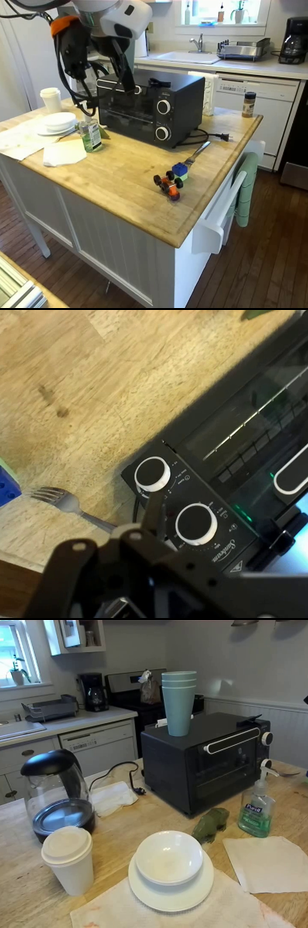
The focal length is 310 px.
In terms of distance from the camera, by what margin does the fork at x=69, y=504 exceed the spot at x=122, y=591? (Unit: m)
0.312 m
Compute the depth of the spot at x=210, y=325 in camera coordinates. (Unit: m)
0.389 m
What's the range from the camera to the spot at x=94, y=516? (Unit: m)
0.465 m
